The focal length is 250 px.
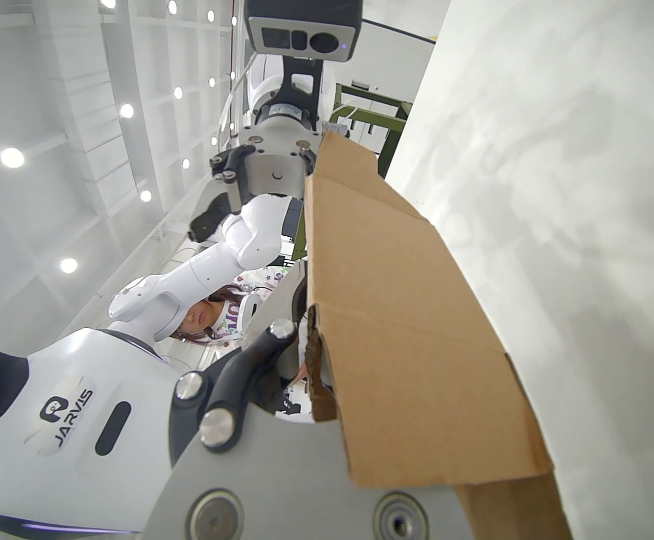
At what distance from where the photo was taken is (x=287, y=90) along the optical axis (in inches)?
8.42

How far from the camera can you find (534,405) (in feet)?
0.525

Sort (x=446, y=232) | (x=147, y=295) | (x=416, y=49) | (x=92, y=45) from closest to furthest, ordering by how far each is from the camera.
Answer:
(x=446, y=232) < (x=147, y=295) < (x=416, y=49) < (x=92, y=45)

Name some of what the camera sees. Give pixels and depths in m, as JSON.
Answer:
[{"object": "panel", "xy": [398, 328], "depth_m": 0.067}]

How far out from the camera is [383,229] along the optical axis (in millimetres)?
97

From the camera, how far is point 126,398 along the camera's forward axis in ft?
1.092

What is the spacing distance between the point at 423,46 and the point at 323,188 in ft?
4.951

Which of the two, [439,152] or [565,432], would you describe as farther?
[439,152]

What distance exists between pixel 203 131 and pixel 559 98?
6765 millimetres

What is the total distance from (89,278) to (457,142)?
5646 millimetres

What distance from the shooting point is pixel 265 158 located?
184 mm

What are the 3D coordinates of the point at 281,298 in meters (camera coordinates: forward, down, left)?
(0.097, 0.017, 0.017)

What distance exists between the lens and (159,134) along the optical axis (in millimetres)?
4455

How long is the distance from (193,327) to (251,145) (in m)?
0.893

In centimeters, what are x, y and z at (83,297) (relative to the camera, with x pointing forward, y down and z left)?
(391.2, 74.5, 413.8)

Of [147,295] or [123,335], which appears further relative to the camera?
[147,295]

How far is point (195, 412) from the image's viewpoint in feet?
0.202

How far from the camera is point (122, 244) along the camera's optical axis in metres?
4.389
